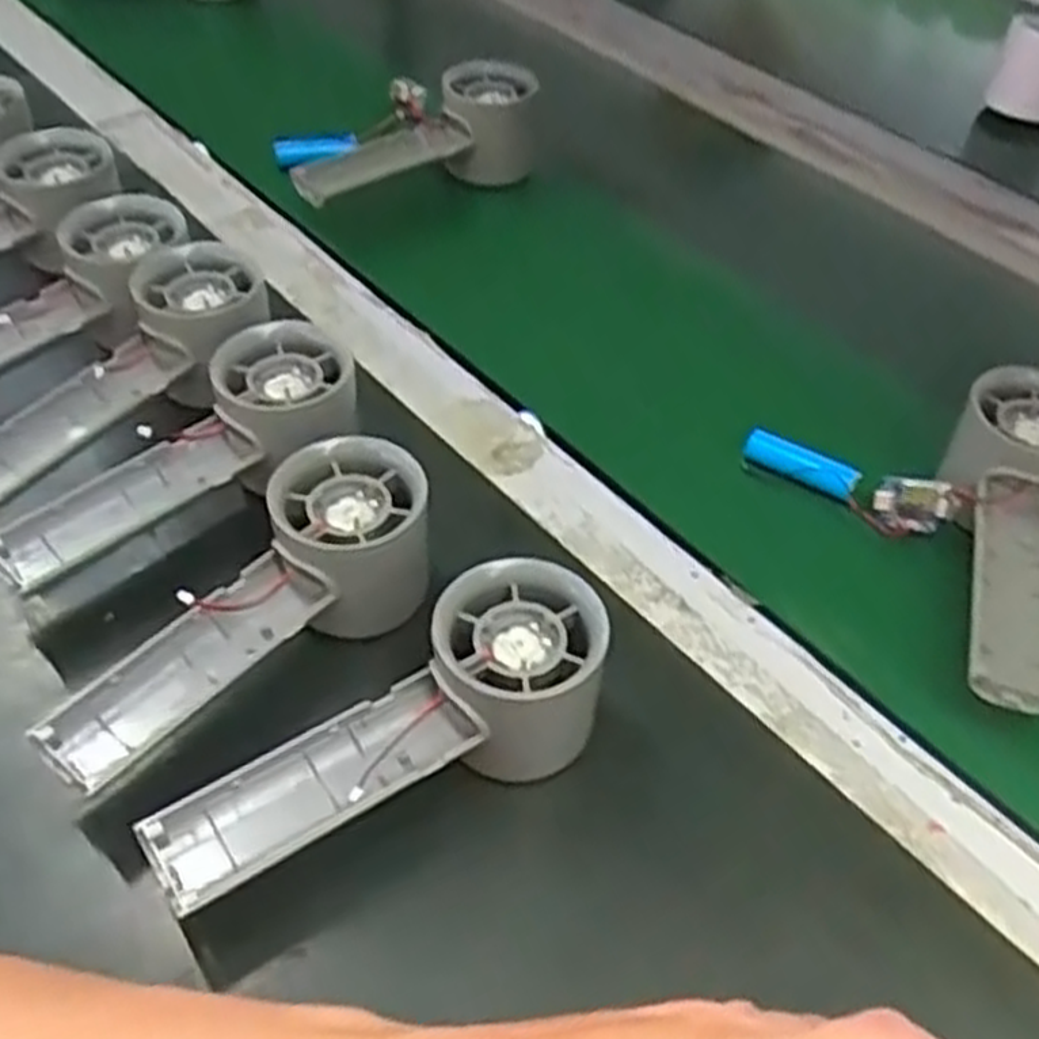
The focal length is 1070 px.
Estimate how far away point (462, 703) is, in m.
0.325
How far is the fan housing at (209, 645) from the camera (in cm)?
38.4
